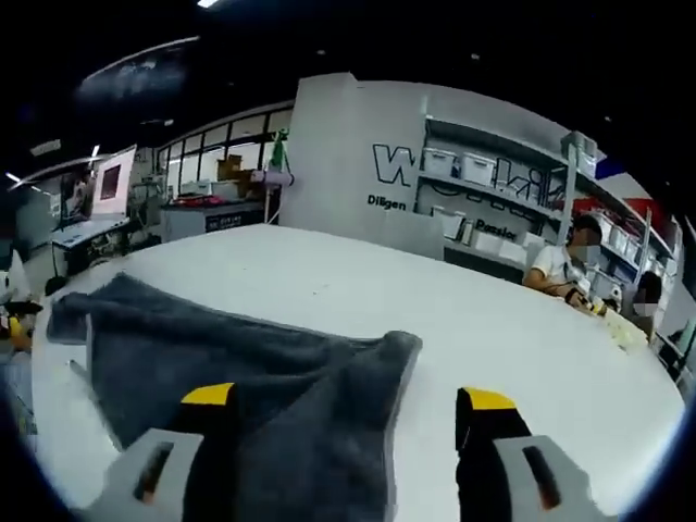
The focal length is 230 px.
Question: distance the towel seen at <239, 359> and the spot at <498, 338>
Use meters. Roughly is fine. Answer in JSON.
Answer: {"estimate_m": 0.5}

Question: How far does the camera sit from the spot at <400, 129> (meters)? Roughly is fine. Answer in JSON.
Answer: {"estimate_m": 2.2}

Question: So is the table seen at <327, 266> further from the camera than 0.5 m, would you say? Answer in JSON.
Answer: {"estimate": true}

